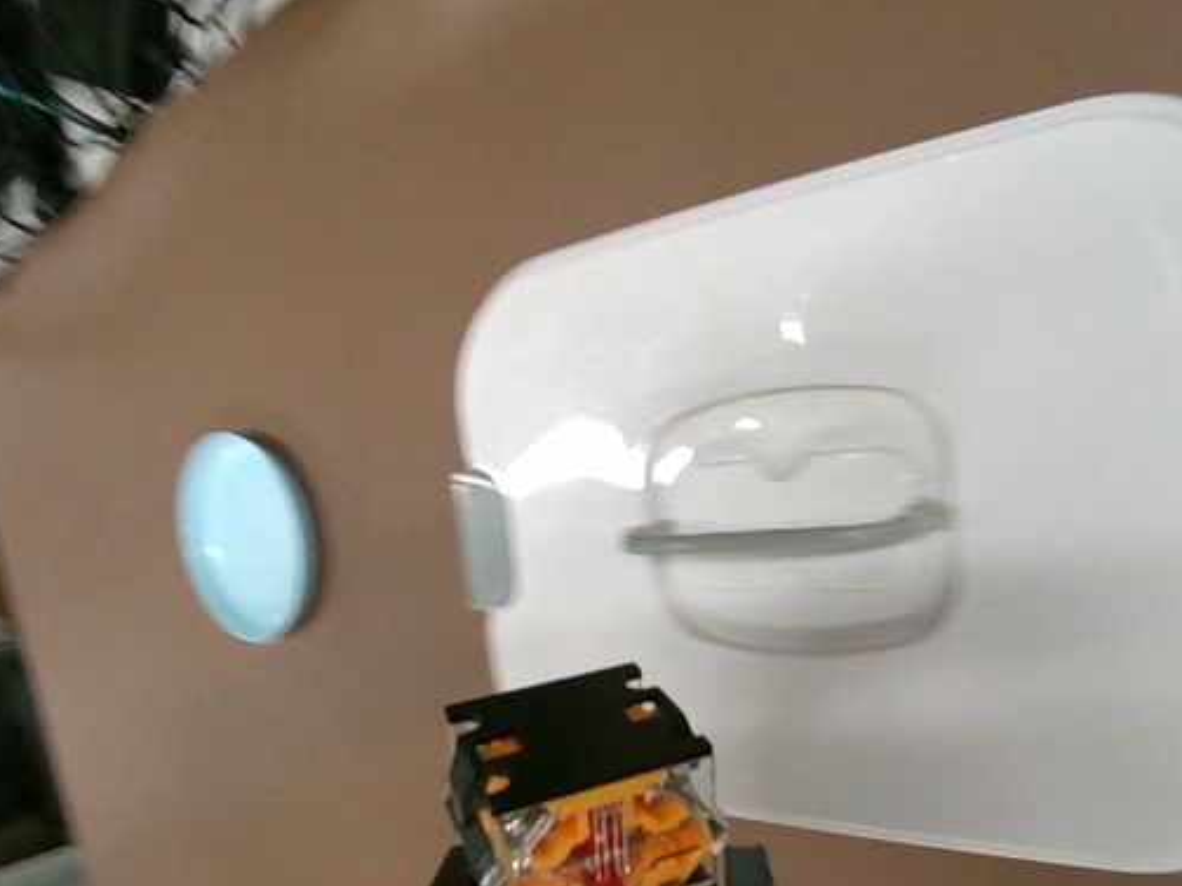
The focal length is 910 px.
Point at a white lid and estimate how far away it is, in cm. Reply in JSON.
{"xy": [840, 450], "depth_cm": 32.1}
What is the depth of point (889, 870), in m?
0.502
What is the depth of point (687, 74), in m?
0.498
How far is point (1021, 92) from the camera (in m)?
0.406
